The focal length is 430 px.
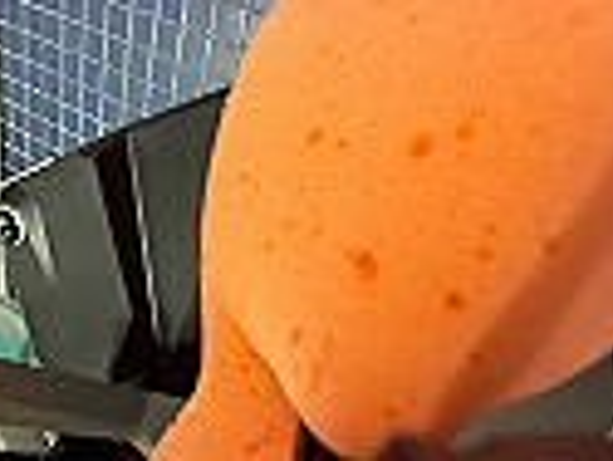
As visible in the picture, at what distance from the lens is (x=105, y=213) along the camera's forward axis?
44.0 cm

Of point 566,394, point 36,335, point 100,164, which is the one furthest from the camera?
point 36,335

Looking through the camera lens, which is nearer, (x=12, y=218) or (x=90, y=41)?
(x=12, y=218)

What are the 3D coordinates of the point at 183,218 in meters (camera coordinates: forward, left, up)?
(0.441, 0.129, 0.013)

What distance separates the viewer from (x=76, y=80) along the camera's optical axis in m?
0.766

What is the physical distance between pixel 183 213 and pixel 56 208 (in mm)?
167

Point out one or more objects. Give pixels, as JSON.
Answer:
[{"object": "orange sponge", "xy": [419, 208]}]

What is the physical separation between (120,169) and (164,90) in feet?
0.979

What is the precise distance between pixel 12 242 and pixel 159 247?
0.212 m

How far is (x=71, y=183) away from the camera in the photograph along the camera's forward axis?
0.456 m

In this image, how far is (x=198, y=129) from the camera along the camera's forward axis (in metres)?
0.418

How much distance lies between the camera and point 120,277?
17.74 inches

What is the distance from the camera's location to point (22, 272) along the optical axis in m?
0.535

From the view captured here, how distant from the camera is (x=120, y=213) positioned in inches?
17.74

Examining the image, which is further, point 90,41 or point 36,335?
point 90,41

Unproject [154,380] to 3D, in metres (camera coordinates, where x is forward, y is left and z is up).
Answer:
(0.432, 0.158, -0.156)

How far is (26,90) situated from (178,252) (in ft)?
2.144

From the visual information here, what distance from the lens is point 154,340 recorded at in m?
0.472
